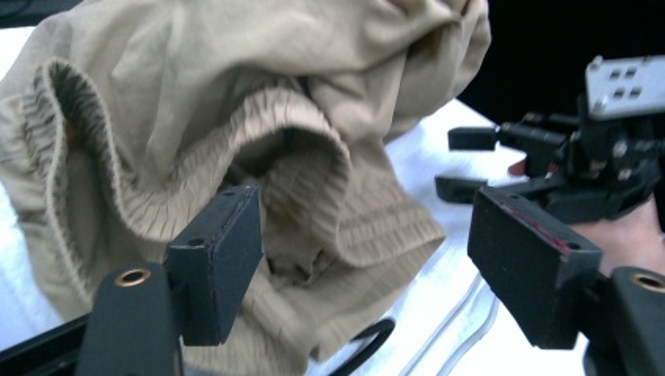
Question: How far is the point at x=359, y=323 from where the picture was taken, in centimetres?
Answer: ~19.5 centimetres.

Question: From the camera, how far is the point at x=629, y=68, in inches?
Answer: ~8.1 inches.

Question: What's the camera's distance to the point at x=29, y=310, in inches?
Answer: ~7.0 inches.

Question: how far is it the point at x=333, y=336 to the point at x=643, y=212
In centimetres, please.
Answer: ~21.8 centimetres.

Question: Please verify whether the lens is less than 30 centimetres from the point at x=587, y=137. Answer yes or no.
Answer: Yes.

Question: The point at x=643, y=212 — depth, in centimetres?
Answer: ~22.3 centimetres.

